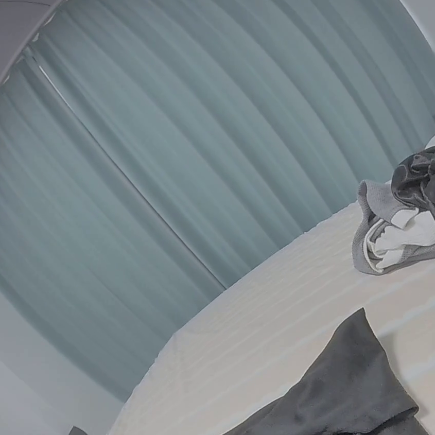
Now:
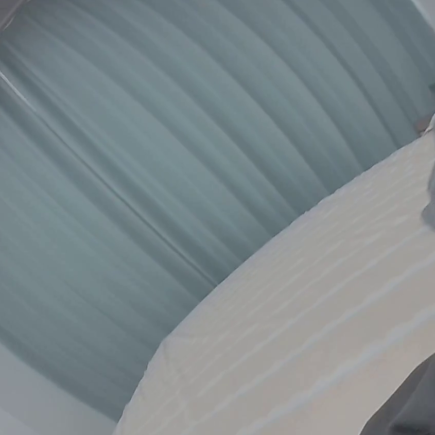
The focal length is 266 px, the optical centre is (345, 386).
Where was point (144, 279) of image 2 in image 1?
[163, 276]
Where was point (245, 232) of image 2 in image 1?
[255, 243]
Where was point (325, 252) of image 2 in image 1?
[296, 276]
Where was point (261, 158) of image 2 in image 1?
[272, 178]
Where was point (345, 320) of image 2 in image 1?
[283, 332]
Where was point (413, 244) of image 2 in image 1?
[341, 279]
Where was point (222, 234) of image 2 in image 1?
[234, 243]
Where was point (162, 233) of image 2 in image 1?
[182, 237]
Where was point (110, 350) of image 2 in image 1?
[125, 336]
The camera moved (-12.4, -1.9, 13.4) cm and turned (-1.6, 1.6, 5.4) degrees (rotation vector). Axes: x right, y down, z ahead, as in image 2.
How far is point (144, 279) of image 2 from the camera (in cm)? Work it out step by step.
Match in image 1: (163, 276)
Lens distortion: too large to triangulate
Estimated depth: about 121.7 cm
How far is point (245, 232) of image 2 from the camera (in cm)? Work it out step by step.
Match in image 1: (255, 243)
Lens distortion: too large to triangulate
Estimated depth: about 120.1 cm
